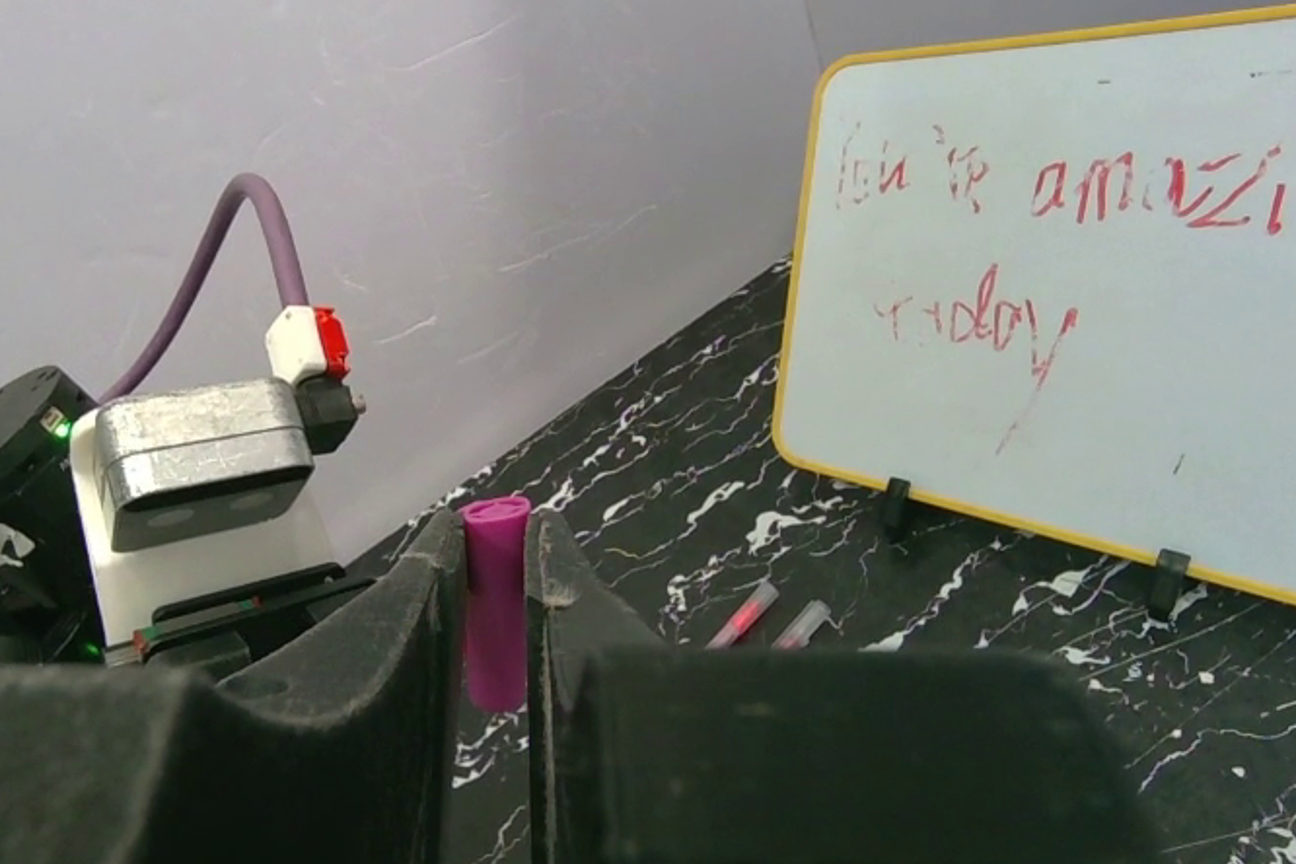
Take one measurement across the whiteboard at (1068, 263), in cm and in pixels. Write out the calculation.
Physical size ≈ 28.2 cm
Edge pixels: (1068, 32), (1068, 541)
Size in the image = 541 − 32 = 509 px
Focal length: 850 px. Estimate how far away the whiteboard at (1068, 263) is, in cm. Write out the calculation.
Distance from the camera = focal length × physical size ÷ size in the image = 850 × 28.2 ÷ 509 = 47.1 cm
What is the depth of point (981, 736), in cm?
3.3
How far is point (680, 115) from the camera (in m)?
0.767
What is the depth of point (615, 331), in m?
0.830
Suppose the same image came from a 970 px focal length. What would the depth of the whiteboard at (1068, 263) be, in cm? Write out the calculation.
Distance from the camera = focal length × physical size ÷ size in the image = 970 × 28.2 ÷ 509 = 53.7 cm
